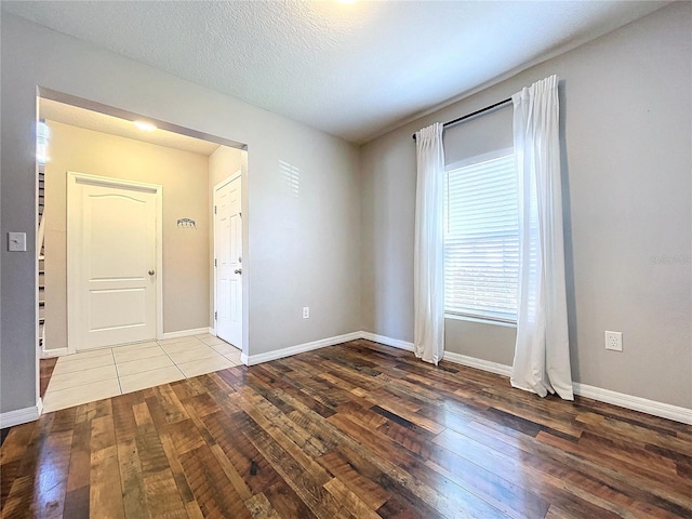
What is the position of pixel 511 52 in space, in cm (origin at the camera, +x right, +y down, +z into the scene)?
(129, -161, 217)

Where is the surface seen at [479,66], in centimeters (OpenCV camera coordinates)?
(111, -161, 233)

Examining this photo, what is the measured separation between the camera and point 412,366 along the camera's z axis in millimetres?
2779

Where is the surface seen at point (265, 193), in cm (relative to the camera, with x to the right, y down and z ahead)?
(-87, -72, 301)

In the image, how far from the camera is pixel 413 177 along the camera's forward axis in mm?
3248

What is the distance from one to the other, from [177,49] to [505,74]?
2.68 m

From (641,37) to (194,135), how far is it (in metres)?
3.49

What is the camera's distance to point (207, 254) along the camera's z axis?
4.35m

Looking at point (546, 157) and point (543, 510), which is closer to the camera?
point (543, 510)

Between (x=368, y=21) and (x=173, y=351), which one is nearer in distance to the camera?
(x=368, y=21)

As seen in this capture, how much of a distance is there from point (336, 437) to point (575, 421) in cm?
151

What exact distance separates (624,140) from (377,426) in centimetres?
256

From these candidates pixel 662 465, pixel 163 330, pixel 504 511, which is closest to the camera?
pixel 504 511

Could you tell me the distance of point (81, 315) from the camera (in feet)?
10.9

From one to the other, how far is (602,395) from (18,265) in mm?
4102

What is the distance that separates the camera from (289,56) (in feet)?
7.23

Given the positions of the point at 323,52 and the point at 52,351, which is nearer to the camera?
the point at 323,52

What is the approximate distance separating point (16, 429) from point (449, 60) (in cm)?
395

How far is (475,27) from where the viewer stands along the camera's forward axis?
193 cm

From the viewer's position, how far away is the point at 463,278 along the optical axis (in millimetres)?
2824

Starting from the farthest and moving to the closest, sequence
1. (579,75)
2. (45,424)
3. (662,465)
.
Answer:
1. (579,75)
2. (45,424)
3. (662,465)

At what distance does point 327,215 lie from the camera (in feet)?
11.8

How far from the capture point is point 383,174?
3613 mm
